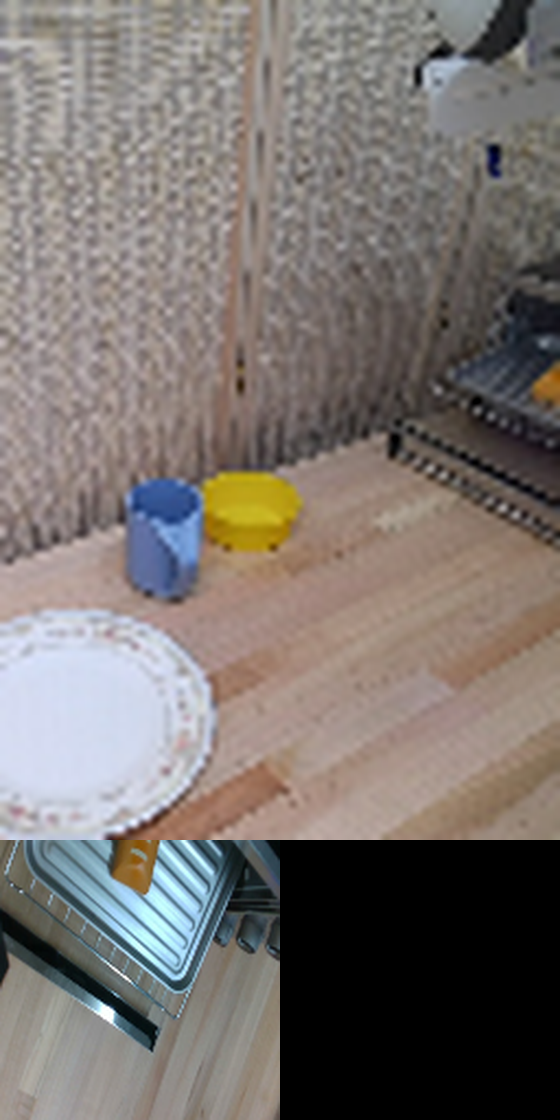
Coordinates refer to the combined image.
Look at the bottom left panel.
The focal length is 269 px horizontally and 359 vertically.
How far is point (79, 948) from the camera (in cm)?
43.7
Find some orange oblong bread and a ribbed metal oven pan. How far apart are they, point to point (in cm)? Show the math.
Orange oblong bread: at (134, 862), depth ≈ 33.7 cm
Ribbed metal oven pan: at (165, 922), depth ≈ 38.4 cm
Gap across the image ≈ 6.4 cm
Depth gap = 38.4 − 33.7 = 4.7 cm
Total distance = √(gap across the image² + depth gap²) = √(6.4² + 4.7²) = 7.9 cm
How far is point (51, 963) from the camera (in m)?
0.416
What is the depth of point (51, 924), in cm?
42.1
